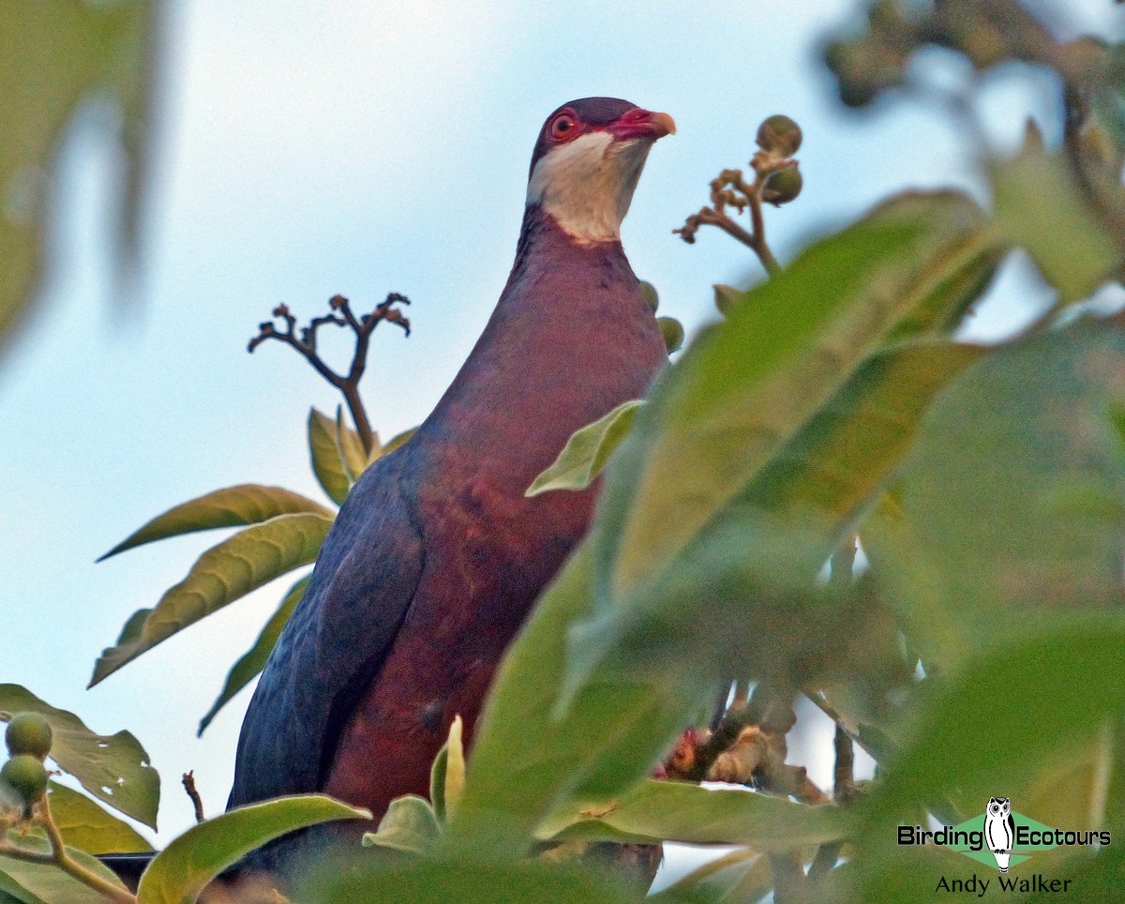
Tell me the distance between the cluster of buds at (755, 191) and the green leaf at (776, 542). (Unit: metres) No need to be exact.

0.35 m

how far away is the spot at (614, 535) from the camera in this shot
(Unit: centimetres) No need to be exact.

45 cm

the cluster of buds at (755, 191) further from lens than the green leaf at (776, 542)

Yes

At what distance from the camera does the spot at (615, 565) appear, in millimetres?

449 mm

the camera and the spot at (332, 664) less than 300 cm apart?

Yes

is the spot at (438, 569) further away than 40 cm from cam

Yes

